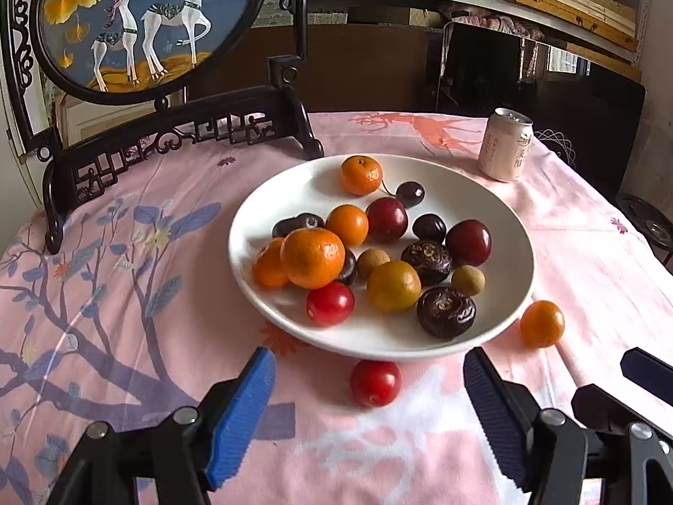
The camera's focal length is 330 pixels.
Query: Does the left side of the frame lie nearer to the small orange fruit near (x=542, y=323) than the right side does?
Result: No
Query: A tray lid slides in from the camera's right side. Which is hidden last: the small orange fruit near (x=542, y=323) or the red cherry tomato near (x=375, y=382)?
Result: The red cherry tomato
